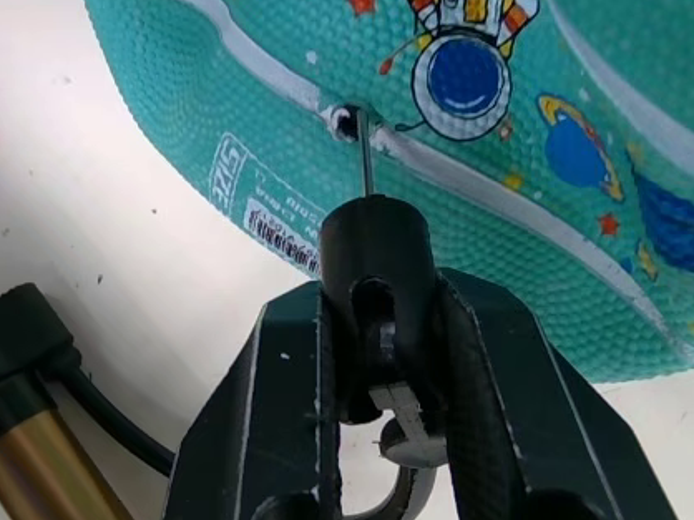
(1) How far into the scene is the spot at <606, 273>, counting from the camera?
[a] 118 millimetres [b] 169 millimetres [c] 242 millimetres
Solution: a
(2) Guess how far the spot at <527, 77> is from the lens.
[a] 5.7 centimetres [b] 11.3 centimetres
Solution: b
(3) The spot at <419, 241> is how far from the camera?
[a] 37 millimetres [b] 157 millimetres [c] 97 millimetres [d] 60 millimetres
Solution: c
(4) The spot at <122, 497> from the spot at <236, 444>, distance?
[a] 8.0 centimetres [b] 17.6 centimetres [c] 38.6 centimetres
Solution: b
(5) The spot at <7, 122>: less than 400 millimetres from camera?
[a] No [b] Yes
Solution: b
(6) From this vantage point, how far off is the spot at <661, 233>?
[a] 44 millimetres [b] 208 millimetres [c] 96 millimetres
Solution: c
